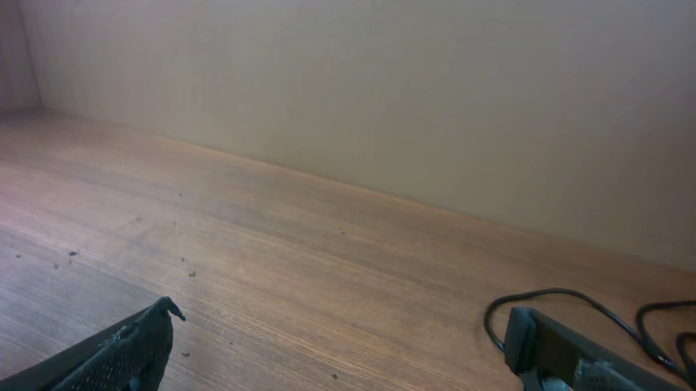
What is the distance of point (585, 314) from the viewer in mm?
407

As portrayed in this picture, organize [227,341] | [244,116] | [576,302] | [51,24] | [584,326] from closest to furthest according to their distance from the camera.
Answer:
1. [227,341]
2. [584,326]
3. [576,302]
4. [244,116]
5. [51,24]

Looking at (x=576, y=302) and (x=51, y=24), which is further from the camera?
(x=51, y=24)

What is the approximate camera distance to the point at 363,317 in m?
0.361

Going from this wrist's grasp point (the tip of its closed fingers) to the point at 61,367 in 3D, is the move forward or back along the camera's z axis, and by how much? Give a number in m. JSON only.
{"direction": "back", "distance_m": 0.034}

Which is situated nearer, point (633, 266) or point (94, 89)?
point (633, 266)

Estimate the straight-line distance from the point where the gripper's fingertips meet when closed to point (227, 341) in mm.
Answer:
260

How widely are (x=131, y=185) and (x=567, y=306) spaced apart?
2.090 feet

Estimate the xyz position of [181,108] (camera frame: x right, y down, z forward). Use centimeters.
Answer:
(-34.7, -18.4, 74.6)

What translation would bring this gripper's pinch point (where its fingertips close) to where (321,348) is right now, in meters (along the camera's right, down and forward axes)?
(-0.021, 0.105, 0.224)

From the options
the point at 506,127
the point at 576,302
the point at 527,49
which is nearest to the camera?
the point at 576,302

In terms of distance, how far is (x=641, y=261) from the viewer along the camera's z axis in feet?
1.759

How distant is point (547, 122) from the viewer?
0.526 meters

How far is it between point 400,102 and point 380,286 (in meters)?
0.321

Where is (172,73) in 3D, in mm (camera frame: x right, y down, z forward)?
(-355, -251, 723)

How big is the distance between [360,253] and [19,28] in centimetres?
94.7

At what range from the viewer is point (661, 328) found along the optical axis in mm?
401

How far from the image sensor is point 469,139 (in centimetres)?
57.3

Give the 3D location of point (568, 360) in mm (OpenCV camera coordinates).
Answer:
(46, 34, 72)

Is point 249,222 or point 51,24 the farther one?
point 51,24

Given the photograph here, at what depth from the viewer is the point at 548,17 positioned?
1.574ft

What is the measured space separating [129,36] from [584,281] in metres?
0.924

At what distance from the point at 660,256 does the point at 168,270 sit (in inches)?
27.40

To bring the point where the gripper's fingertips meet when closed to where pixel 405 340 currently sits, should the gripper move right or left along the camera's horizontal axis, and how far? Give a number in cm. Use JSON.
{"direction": "right", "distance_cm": 5.9}

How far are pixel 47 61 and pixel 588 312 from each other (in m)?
1.167

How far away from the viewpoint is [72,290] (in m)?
0.343

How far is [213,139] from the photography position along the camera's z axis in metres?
0.747
